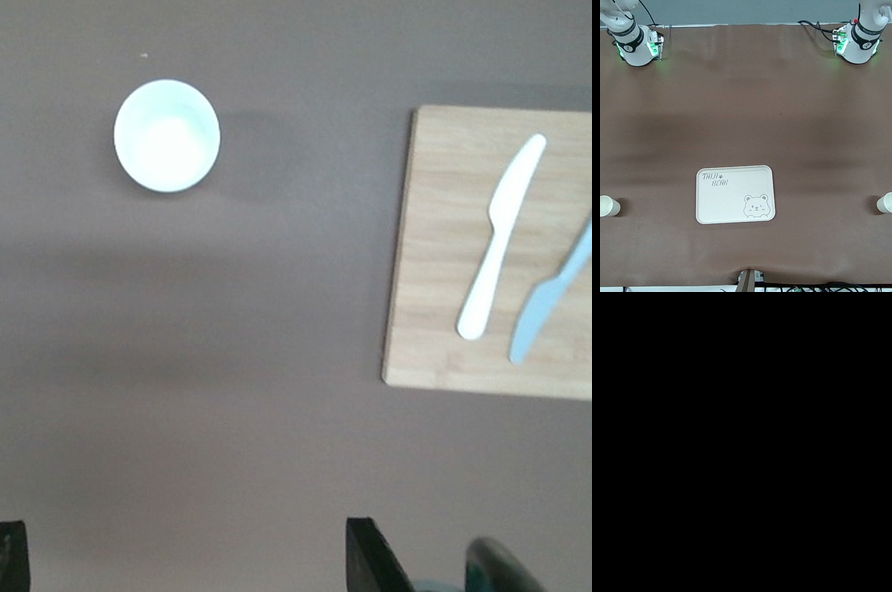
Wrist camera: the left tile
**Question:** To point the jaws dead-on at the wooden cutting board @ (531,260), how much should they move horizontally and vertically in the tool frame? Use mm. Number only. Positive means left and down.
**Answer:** [-276, -85]

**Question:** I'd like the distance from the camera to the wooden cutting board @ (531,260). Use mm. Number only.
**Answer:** 453

